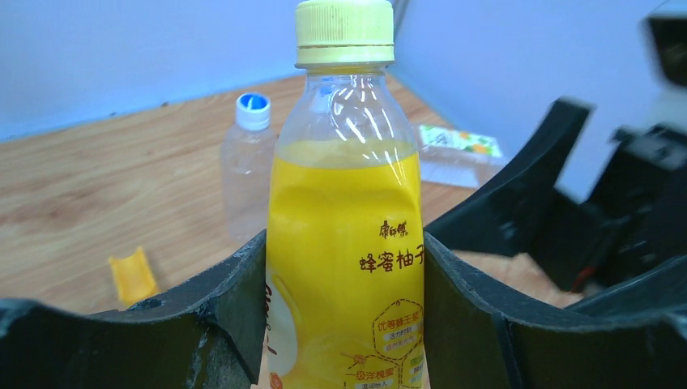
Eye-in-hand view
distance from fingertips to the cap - 8.2 cm
